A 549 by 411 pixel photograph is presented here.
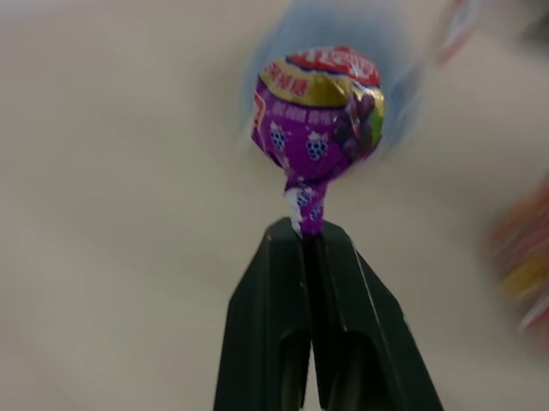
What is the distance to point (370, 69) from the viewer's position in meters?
0.077

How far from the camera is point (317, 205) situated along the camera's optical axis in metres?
0.078

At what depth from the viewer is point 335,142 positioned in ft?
0.240

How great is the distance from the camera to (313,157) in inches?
2.92

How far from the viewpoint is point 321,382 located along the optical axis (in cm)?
6.8

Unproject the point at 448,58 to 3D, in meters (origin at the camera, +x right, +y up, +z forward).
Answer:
(0.178, 0.153, 0.343)

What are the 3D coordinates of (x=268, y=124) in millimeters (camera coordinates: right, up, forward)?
(-1, 19, 78)

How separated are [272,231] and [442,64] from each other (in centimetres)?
34.4

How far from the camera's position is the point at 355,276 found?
67 millimetres

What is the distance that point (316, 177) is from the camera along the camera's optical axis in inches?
2.98

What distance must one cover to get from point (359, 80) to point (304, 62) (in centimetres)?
1.4

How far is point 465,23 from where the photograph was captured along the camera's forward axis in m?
0.376

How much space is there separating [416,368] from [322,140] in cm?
4.7

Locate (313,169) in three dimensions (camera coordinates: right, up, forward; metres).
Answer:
(0.009, 0.008, 0.075)

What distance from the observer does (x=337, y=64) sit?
7.5cm

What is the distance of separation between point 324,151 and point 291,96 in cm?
1.5
